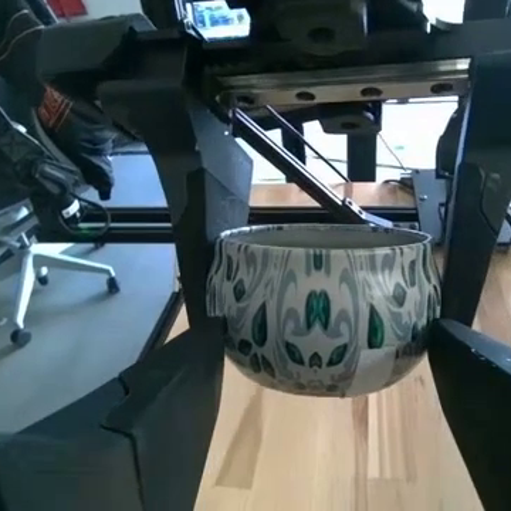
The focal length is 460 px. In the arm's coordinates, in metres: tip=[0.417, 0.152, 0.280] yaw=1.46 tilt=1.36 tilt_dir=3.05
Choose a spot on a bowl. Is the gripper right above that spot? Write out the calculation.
Bowl: pixel (324, 312)
Going straight down, the gripper lands at: (336, 334)
Gap right in the picture: about -0.002 m
Gap up in the picture: about -0.008 m (as if seen from straight overhead; perspective puts the point's pixel above the landing spot)
Picture right, in the arm's axes = (cos(yaw), sin(yaw)) = (cos(1.46), sin(1.46)) = (0.111, 0.994)
Picture up, in the arm's axes = (-sin(yaw), cos(yaw)) = (-0.994, 0.111)
Move = gap right * picture right + gap up * picture up = -0.002 * (0.111, 0.994) + (-0.008) * (-0.994, 0.111) = (0.008, -0.003) m
Target = tip + move = (0.417, 0.152) + (0.008, -0.003) = (0.425, 0.149) m
Length of the move = sqrt(0.008^2 + (-0.003)^2) = 0.009 m
Lined up (within 0.02 m)? 0.009 < 0.02, so yes
